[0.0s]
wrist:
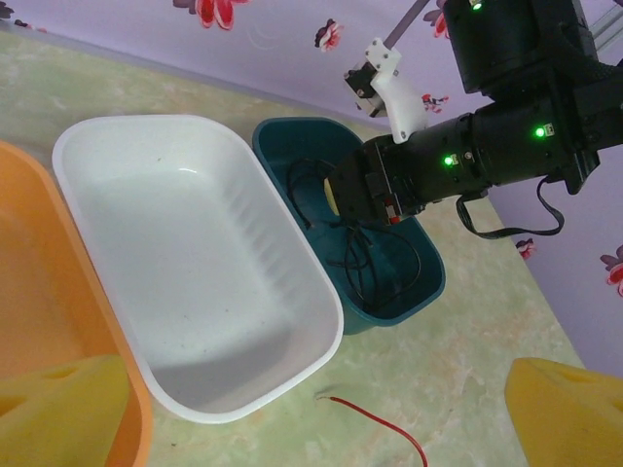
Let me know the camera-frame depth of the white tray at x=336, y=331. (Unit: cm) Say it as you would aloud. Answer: thirty centimetres
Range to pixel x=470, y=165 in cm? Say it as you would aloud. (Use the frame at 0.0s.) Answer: twenty-five centimetres
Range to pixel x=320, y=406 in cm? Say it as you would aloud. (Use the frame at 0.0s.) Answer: thirty-three centimetres
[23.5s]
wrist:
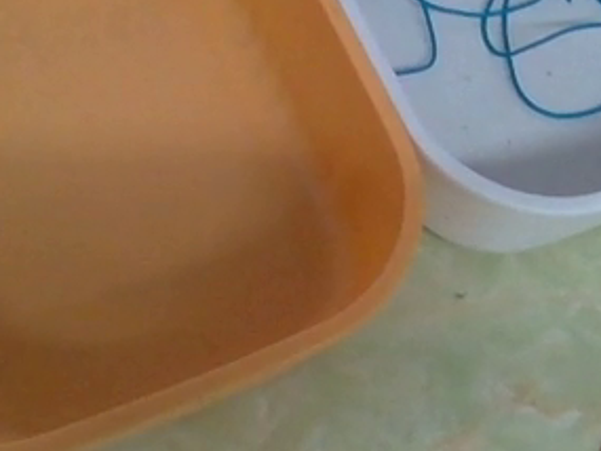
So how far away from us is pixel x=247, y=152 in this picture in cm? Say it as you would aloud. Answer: thirty-one centimetres
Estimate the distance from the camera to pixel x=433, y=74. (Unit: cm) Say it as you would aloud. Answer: thirty-three centimetres
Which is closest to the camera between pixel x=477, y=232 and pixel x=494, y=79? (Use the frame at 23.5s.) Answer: pixel x=477, y=232
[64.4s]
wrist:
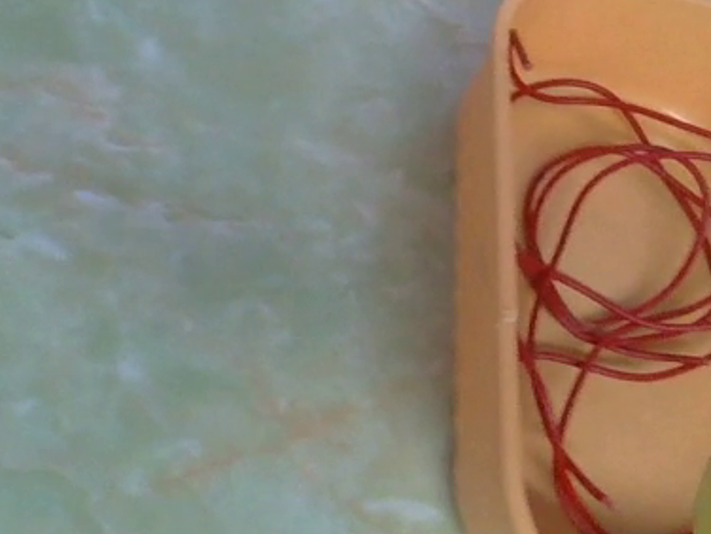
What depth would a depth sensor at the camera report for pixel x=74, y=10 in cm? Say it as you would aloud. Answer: twenty-nine centimetres
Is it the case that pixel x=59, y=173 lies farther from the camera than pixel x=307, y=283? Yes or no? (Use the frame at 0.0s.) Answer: no
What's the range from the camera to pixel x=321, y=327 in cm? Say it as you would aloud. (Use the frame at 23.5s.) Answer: twenty-two centimetres
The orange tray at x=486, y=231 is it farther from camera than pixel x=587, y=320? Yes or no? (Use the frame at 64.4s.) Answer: no
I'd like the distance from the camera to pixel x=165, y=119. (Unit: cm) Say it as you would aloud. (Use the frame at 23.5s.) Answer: thirty-one centimetres
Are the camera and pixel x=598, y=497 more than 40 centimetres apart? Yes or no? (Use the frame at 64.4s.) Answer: no
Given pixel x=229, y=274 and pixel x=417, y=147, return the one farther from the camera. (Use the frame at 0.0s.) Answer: pixel x=229, y=274
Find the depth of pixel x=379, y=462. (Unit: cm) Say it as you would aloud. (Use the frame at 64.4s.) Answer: twenty-seven centimetres
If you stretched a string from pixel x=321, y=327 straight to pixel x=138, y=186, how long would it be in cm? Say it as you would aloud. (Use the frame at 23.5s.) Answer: eleven centimetres
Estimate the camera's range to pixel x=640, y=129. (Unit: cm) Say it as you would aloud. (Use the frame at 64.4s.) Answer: thirty-four centimetres
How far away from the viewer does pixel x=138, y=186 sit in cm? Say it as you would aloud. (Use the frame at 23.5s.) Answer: thirty centimetres
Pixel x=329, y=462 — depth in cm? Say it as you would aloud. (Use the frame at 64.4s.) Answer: twenty-seven centimetres
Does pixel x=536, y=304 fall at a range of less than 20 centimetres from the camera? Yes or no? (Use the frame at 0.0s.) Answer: no
